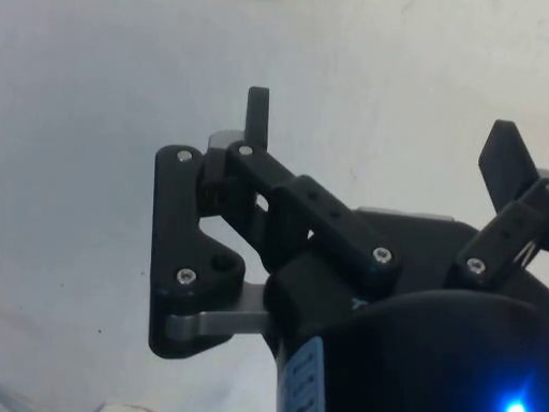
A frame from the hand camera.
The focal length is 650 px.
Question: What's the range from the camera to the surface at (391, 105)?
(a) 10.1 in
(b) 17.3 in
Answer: b

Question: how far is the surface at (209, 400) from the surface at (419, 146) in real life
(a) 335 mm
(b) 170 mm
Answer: a

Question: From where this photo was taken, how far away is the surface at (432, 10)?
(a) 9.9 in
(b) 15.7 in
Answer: b

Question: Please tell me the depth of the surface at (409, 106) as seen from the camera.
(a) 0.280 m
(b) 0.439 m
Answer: b

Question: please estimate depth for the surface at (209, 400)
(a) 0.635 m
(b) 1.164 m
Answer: a

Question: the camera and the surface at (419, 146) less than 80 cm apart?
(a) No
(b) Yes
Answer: b

